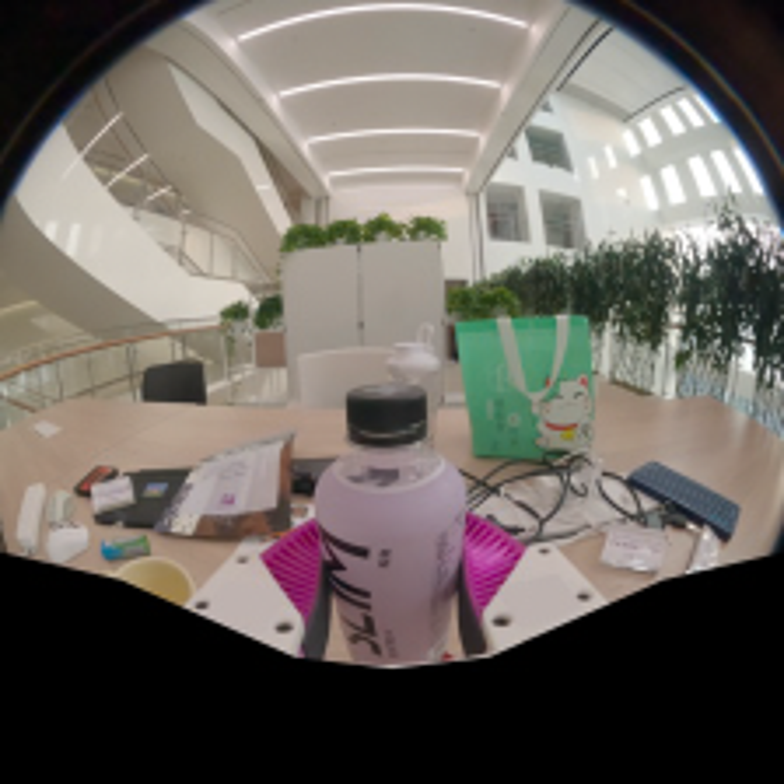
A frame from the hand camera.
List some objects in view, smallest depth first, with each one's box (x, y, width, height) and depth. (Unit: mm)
- black laptop: [94, 469, 98, 59], 368 mm
- black cable: [462, 452, 186, 90], 446 mm
- white bottle: [385, 322, 56, 122], 478 mm
- green gift bag: [455, 315, 140, 143], 481 mm
- white chair: [298, 346, 94, 64], 972 mm
- black chair: [140, 360, 66, 46], 1277 mm
- green plant: [280, 224, 46, 28], 2730 mm
- green plant: [360, 214, 46, 28], 2733 mm
- green plant: [326, 220, 38, 25], 2748 mm
- green plant: [406, 217, 42, 25], 2749 mm
- green plant: [567, 242, 49, 94], 2771 mm
- white partition cabinet: [284, 242, 160, 154], 2808 mm
- green plant: [448, 284, 74, 38], 2820 mm
- green plant: [220, 301, 32, 25], 2950 mm
- green plant: [256, 294, 28, 35], 3028 mm
- green plant: [490, 256, 80, 59], 3823 mm

